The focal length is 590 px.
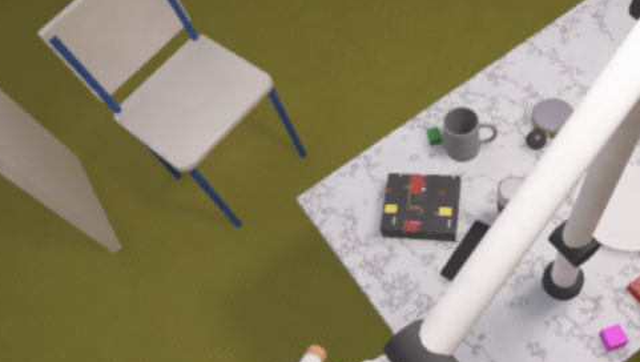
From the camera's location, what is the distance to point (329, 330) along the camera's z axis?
2001 millimetres

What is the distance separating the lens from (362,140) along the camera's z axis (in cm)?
235.8

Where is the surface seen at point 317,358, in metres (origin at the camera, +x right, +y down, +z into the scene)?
(-0.003, 0.255, 0.840)

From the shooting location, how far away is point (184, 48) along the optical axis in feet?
7.185

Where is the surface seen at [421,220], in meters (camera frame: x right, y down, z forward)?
(0.201, 0.078, 1.161)

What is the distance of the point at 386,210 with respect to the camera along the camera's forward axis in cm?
119.1

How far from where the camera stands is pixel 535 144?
3.904 feet

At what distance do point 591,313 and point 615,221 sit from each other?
190 millimetres

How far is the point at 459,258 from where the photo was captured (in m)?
1.135

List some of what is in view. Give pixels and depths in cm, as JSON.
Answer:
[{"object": "can", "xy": [551, 116], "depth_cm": 121.0}, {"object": "block", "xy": [614, 337], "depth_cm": 96.9}]

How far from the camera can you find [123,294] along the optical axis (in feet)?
7.484

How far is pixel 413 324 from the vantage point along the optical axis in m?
0.578
